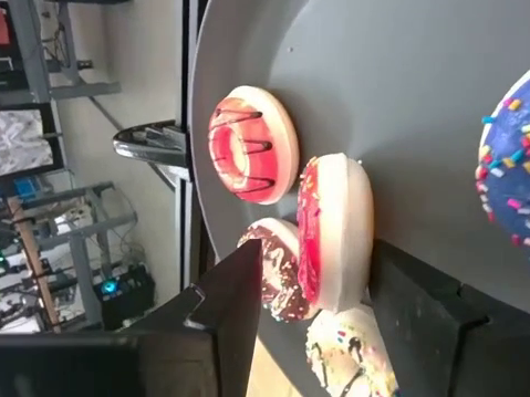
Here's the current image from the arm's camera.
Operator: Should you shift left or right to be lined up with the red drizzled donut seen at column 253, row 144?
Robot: left
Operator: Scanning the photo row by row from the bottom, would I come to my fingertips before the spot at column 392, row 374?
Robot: no
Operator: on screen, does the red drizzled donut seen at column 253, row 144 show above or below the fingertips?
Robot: above
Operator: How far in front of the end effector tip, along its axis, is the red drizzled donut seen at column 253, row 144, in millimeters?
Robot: 41 millimeters
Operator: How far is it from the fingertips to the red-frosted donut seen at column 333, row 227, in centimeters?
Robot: 1.3 centimeters
